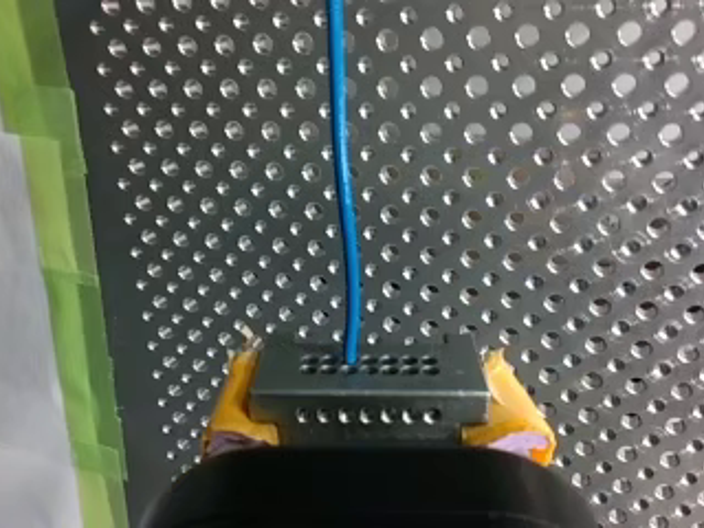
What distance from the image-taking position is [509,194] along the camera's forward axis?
0.304 metres

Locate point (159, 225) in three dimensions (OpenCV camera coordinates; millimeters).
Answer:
(-107, -21, 369)

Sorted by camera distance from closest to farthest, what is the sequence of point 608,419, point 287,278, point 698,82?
1. point 698,82
2. point 608,419
3. point 287,278

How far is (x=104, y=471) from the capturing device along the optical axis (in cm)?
45.6

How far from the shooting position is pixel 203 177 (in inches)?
13.76

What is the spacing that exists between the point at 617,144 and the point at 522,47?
5.7 centimetres

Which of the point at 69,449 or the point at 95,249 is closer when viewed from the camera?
the point at 95,249

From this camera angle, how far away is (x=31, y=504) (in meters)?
0.498

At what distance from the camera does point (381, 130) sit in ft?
1.025

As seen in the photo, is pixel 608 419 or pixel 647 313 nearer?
pixel 647 313

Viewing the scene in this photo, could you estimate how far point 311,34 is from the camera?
30.6 cm

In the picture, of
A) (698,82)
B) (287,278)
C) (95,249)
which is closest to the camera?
(698,82)

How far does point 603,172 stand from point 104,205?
0.863 ft

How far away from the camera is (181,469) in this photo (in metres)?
0.434

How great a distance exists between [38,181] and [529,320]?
0.283m

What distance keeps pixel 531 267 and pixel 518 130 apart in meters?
0.064

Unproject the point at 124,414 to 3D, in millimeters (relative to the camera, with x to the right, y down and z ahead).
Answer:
(-148, 98, 430)

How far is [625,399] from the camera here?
32.2 cm

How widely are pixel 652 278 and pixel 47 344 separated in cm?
36.0

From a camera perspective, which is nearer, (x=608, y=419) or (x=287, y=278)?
(x=608, y=419)

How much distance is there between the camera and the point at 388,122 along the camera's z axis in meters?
0.309

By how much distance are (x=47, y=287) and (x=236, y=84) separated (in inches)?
7.33

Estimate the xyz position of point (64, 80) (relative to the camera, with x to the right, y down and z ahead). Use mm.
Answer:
(-151, -96, 354)
